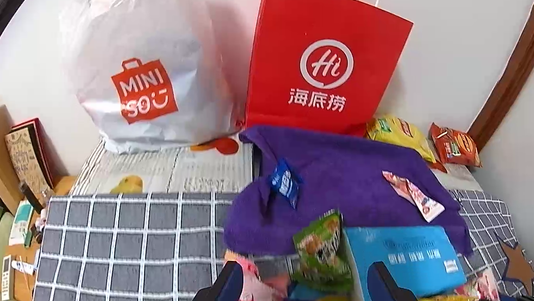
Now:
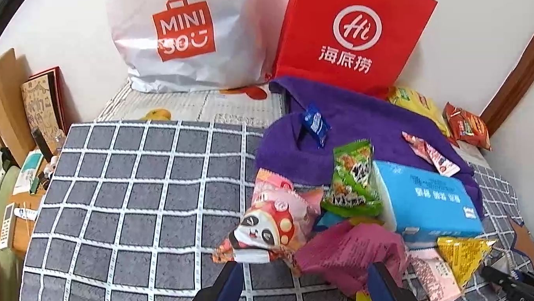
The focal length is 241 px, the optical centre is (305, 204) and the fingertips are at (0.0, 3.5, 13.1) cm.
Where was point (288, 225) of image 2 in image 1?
out of view
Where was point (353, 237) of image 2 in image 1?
out of view
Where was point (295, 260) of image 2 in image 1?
out of view
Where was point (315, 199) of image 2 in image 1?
[281, 283]
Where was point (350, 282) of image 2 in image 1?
out of view
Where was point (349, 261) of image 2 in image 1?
out of view
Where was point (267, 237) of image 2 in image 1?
out of view
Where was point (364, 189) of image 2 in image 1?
[330, 269]
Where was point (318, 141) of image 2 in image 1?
[289, 202]
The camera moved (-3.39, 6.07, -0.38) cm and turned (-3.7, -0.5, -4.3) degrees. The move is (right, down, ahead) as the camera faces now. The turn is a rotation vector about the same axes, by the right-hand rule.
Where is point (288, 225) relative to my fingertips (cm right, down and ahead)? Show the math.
Match in image 1: out of view, so can't triangulate
Depth ≈ 19.6 cm
Right of the camera = (x - centre x) × depth / focal length = (288 - 305) × 19.6 / 241 = -1.4 cm
Down from the camera = (y - centre y) × depth / focal length = (225 - 204) × 19.6 / 241 = 1.7 cm
From the fingertips = (right, down, depth) - fingertips = (-1.4, 1.7, 19.6) - (0.0, 3.5, 13.1) = (-1.4, -1.8, 6.5) cm
If I closed now, would that point be between the fingertips? no
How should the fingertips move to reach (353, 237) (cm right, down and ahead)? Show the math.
Match in image 1: out of view, so can't triangulate
Depth ≈ 18.3 cm
Right of the camera ≈ 3.8 cm
Down from the camera ≈ 2.6 cm
From the fingertips = (right, down, depth) - fingertips = (3.8, 2.6, 18.3) - (0.0, 3.5, 13.1) = (3.8, -0.9, 5.2) cm
If I closed now, would that point be between the fingertips? no
